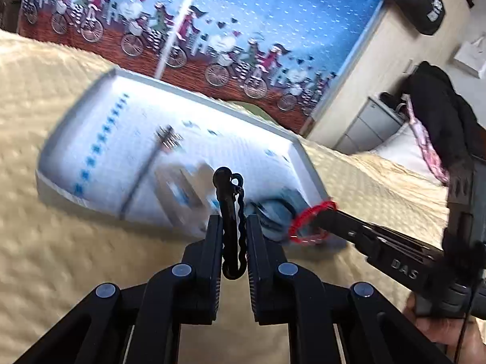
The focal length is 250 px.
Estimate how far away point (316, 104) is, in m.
1.205
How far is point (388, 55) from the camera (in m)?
1.062
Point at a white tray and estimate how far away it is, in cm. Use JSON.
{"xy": [108, 121], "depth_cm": 28.3}
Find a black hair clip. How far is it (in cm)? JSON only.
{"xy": [231, 201], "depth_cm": 12.2}
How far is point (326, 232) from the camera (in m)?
0.201
